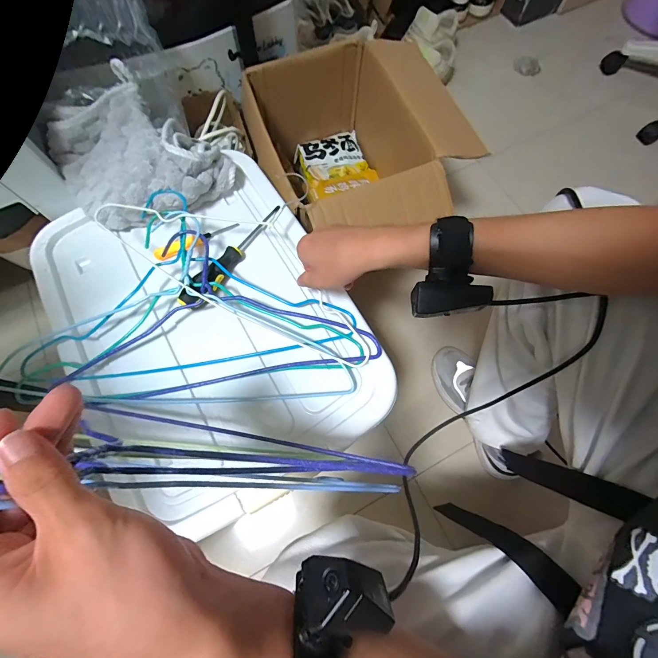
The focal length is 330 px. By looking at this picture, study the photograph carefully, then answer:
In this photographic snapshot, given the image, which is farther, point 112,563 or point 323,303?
point 323,303

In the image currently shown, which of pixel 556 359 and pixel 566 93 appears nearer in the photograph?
pixel 556 359

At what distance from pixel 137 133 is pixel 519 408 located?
684 mm

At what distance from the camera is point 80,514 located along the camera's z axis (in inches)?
5.49

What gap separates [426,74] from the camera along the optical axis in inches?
24.97

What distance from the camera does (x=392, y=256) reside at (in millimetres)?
307

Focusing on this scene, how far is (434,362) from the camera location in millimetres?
729

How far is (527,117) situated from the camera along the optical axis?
1.116 meters

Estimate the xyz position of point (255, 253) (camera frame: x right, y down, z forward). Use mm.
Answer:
(-110, -112, 490)

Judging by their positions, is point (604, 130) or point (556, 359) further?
point (604, 130)

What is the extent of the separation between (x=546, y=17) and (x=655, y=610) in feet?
5.608

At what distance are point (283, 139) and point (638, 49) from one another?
1195mm

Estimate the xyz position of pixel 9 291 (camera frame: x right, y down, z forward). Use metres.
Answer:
(-0.883, -0.102, 0.911)

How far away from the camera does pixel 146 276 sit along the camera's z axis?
0.473 meters

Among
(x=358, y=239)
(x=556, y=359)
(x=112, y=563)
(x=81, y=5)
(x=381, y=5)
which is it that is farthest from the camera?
(x=381, y=5)

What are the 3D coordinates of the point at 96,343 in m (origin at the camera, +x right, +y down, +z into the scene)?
(-0.311, 0.019, 0.441)

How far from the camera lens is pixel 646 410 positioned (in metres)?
0.330

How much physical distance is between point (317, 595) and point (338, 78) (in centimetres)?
84.4

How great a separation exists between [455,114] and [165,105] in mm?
527

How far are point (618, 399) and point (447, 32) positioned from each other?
122.7 centimetres

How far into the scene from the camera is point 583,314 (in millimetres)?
320

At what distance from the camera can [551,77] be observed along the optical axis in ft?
3.618

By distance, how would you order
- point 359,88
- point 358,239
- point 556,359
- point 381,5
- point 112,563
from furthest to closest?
point 381,5 → point 359,88 → point 556,359 → point 358,239 → point 112,563
